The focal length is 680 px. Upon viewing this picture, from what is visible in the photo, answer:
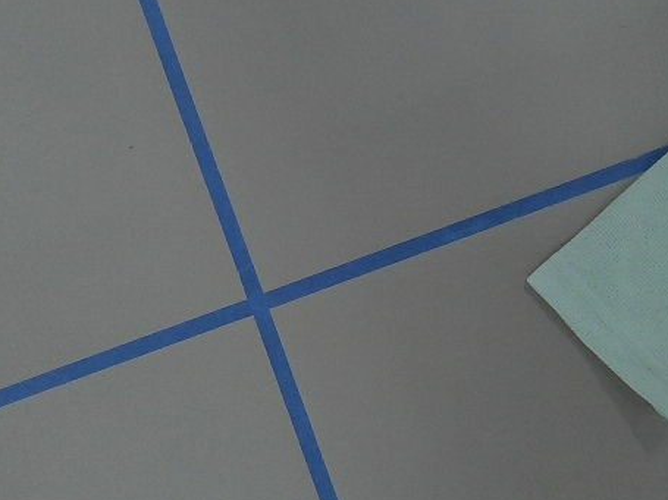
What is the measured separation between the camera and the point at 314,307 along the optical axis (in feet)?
1.313

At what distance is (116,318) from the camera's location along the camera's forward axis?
401 millimetres

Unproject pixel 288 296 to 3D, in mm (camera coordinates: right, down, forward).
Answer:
(-27, 28, 400)

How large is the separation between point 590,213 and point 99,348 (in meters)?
0.299

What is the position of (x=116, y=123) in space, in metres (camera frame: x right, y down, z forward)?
(-0.129, -0.075, 0.405)

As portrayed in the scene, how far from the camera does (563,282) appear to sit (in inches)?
15.62

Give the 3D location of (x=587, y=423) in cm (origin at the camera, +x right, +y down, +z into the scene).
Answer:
(14.7, 10.0, 39.6)

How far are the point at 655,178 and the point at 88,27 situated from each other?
1.132 ft

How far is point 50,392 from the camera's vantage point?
0.400m

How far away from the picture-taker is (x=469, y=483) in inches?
15.58

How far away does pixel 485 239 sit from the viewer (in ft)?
1.314

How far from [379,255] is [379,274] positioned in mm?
11

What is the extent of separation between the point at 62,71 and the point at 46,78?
0.035 ft

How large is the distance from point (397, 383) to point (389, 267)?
0.222 ft

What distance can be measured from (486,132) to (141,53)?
210mm

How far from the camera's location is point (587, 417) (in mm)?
396

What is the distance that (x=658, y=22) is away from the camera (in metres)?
0.404

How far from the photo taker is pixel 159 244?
40.2cm
